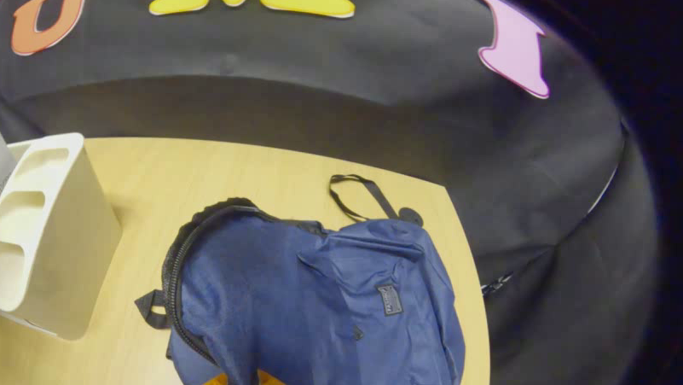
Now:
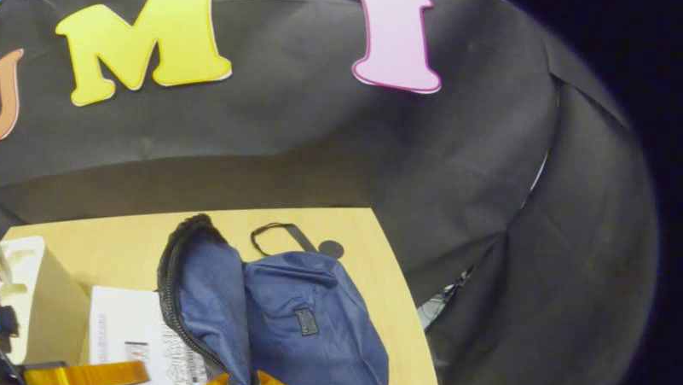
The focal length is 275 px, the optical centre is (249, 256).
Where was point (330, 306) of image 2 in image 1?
[415, 283]
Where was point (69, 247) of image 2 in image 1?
[100, 162]
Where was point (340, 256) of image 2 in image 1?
[422, 226]
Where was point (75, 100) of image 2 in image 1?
[154, 9]
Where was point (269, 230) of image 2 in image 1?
[347, 181]
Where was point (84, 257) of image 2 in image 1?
[120, 176]
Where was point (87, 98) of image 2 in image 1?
[169, 8]
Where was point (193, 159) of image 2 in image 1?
[285, 86]
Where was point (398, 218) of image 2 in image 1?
[468, 204]
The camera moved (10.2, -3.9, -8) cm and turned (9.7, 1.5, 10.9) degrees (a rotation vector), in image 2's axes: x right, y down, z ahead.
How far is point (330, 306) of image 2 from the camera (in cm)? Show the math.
Same point in image 1: (415, 283)
Lens distortion: too large to triangulate
Depth by eye ≈ 40.2 cm
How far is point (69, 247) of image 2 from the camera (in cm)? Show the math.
Same point in image 1: (100, 162)
Lens distortion: too large to triangulate
Depth by eye ≈ 57.5 cm
